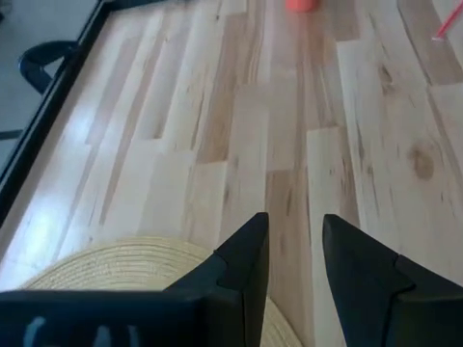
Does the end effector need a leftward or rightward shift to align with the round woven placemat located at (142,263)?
Left.
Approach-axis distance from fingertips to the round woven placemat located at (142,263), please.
15.8 centimeters.
